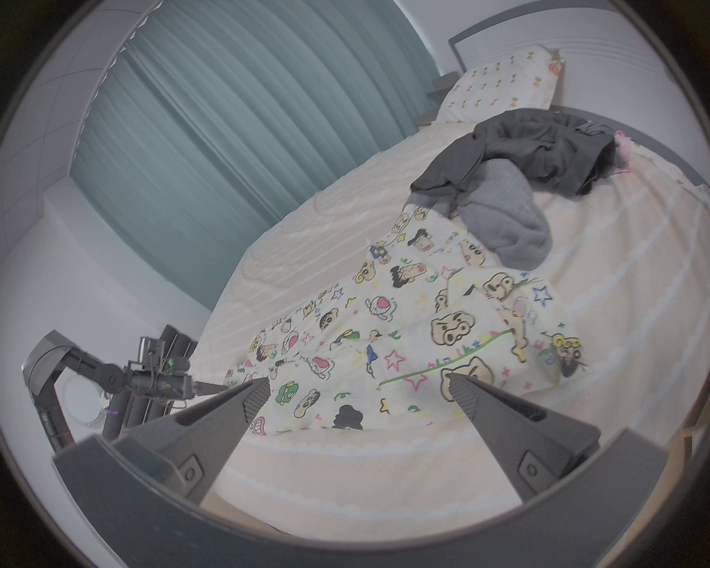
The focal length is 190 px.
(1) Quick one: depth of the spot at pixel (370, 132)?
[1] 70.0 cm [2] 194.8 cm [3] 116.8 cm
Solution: [3]
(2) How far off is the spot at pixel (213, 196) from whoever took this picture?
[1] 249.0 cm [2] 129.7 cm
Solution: [2]
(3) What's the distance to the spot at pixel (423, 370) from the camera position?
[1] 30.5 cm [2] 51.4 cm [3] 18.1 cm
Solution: [3]
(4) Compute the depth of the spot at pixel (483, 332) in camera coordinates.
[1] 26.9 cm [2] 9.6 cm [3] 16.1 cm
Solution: [3]
